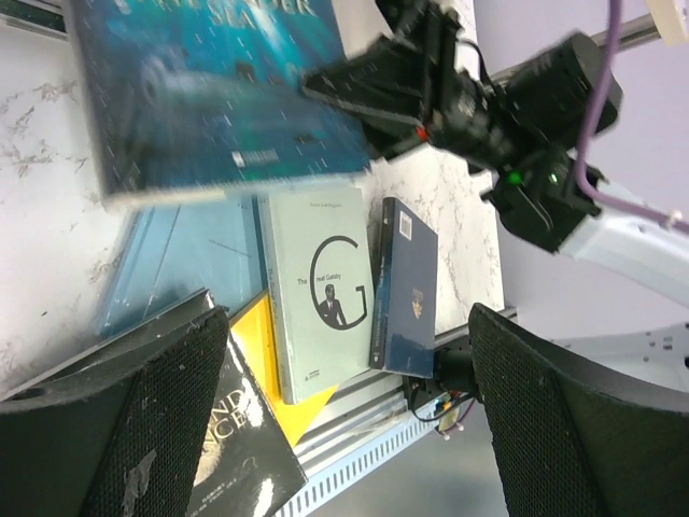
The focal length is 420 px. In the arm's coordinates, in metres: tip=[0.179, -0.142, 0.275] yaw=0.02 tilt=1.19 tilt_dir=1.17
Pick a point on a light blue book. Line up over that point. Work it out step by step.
Light blue book: at (185, 248)
Where the gripper would land: (116, 316)
Gap right in the image ≈ 0.053 m
Gap up in the image ≈ 0.060 m
Image right, in the arm's axes = (cos(yaw), sin(yaw)) = (cos(0.02), sin(0.02)) = (1.000, 0.020)
Image up, in the arm's axes = (-sin(yaw), cos(yaw)) = (-0.020, 1.000)
Move = gap right · image right + gap up · image up = 0.053 · (1.000, 0.020) + 0.060 · (-0.020, 1.000) = (0.052, 0.061) m
Goal = tip + move = (0.179, -0.142) + (0.052, 0.061) = (0.231, -0.081) m
Length of the move = √(0.052² + 0.061²) = 0.080 m
Lined up before the move (within 0.02 m)? 0.080 ≥ 0.02, so no
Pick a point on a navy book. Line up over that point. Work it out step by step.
Navy book: at (403, 345)
Where the gripper would land: (116, 316)
Gap right in the image ≈ 0.324 m
Gap up in the image ≈ -0.036 m
Image right, in the arm's axes = (cos(yaw), sin(yaw)) = (cos(0.02), sin(0.02)) = (1.000, 0.020)
Image up, in the arm's axes = (-sin(yaw), cos(yaw)) = (-0.020, 1.000)
Move = gap right · image right + gap up · image up = 0.324 · (1.000, 0.020) + (-0.036) · (-0.020, 1.000) = (0.325, -0.030) m
Goal = tip + move = (0.179, -0.142) + (0.325, -0.030) = (0.504, -0.172) m
Length of the move = √(0.325² + (-0.030)²) = 0.326 m
Lined up before the move (within 0.02 m)? 0.326 ≥ 0.02, so no
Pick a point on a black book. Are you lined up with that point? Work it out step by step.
Black book: at (250, 473)
Where the gripper would land: (116, 316)
Gap right in the image ≈ 0.108 m
Gap up in the image ≈ -0.137 m
Image right, in the arm's axes = (cos(yaw), sin(yaw)) = (cos(0.02), sin(0.02)) = (1.000, 0.020)
Image up, in the arm's axes = (-sin(yaw), cos(yaw)) = (-0.020, 1.000)
Move = gap right · image right + gap up · image up = 0.108 · (1.000, 0.020) + (-0.137) · (-0.020, 1.000) = (0.111, -0.135) m
Goal = tip + move = (0.179, -0.142) + (0.111, -0.135) = (0.290, -0.277) m
Length of the move = √(0.111² + (-0.135)²) = 0.175 m
Lined up (within 0.02 m)? 0.175 ≥ 0.02, so no
